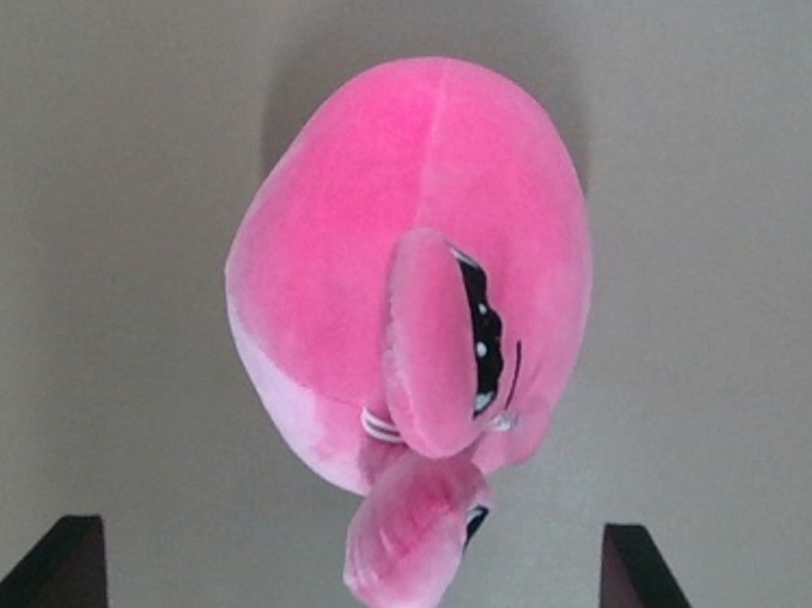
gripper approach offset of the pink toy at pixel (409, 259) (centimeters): 7.5
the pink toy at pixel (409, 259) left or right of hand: right
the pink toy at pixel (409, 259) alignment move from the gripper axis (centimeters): 1.1 to the right, 5.5 up
